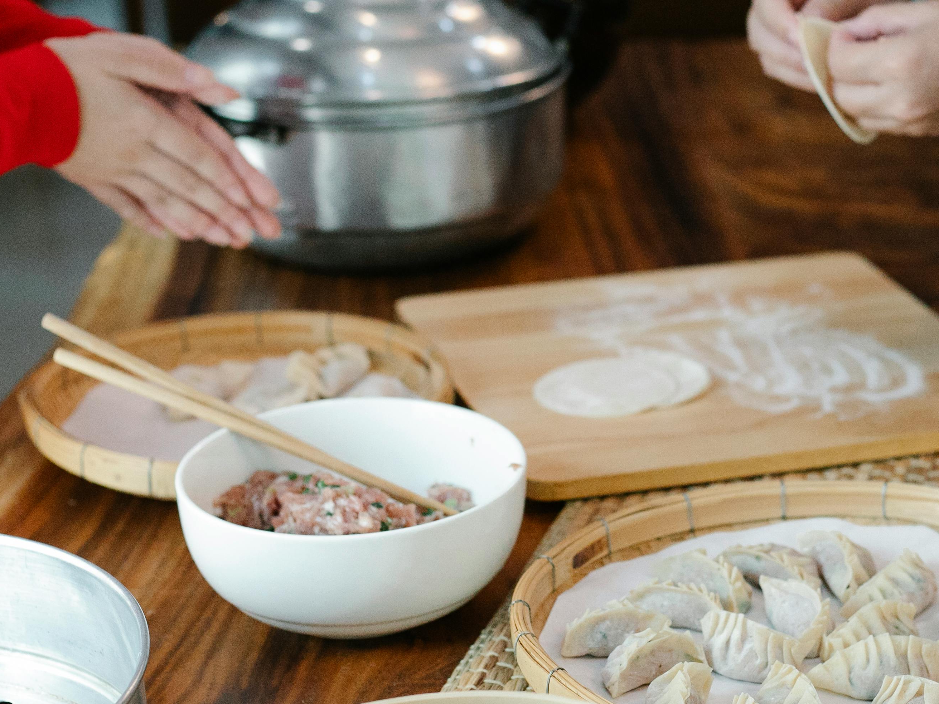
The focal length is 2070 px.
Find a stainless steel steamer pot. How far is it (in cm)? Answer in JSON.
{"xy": [391, 110], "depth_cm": 146.5}
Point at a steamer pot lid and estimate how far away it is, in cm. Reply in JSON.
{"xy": [369, 38], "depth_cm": 147.1}
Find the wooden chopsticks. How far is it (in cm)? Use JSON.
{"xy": [203, 404], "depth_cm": 113.1}
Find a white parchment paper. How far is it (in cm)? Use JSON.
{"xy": [882, 547], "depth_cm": 115.8}
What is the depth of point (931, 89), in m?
1.282
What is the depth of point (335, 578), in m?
1.031
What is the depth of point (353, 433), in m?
1.192
